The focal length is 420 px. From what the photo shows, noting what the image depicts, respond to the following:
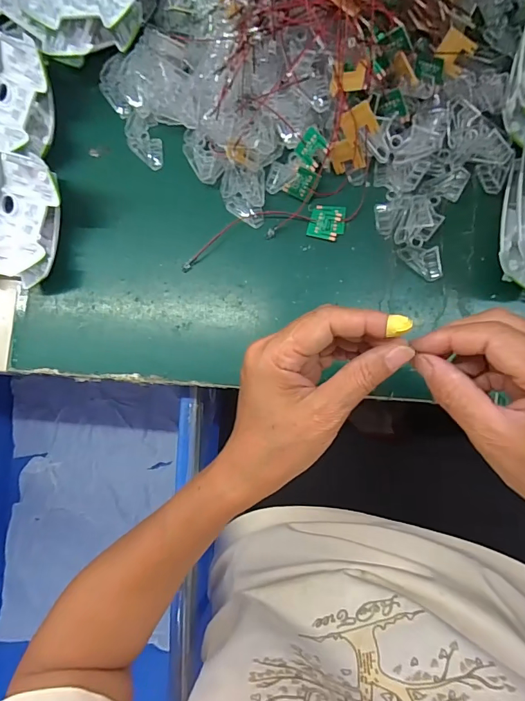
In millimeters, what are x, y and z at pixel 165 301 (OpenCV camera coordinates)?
(-88, -45, 377)

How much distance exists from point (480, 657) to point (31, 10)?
0.598 metres

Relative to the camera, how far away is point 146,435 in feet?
2.535

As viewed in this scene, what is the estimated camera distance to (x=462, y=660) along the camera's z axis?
0.264m

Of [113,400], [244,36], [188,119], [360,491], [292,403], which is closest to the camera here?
[292,403]

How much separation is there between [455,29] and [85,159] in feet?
1.107

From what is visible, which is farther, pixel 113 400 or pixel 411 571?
pixel 113 400

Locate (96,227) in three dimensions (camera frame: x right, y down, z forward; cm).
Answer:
(-15.8, -11.7, 39.5)

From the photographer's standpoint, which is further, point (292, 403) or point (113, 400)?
point (113, 400)

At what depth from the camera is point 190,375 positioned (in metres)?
0.368

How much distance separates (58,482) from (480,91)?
0.852 meters

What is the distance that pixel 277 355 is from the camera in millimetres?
224

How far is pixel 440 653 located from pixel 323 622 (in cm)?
9.1

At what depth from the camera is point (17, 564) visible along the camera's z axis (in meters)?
0.771

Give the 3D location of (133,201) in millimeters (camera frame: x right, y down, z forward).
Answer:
(-122, -140, 392)

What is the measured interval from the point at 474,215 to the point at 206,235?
0.229 metres

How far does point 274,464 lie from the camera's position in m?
0.225

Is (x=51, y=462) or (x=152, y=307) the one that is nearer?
(x=152, y=307)

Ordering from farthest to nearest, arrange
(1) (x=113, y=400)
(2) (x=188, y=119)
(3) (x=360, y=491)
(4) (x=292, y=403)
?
(1) (x=113, y=400)
(3) (x=360, y=491)
(2) (x=188, y=119)
(4) (x=292, y=403)

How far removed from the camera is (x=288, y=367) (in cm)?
22.4

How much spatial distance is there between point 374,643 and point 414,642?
2.9cm

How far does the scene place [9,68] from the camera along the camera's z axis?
1.244ft

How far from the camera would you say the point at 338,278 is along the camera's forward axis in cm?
35.7
